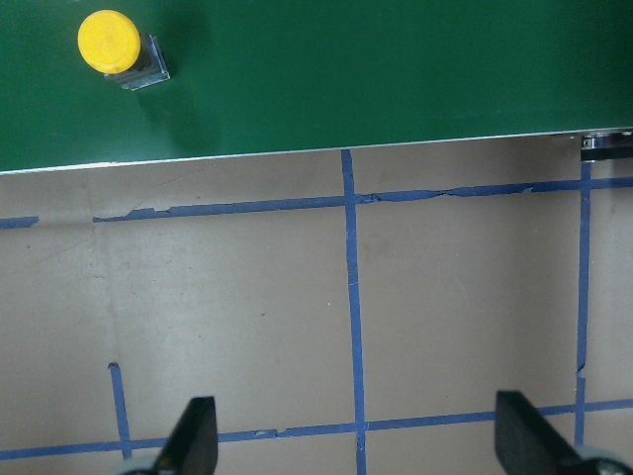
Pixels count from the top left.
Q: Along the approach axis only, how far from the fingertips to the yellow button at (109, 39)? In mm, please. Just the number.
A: 166
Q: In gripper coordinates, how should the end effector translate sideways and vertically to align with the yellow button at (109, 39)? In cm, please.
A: 15.2 left, 17.3 up
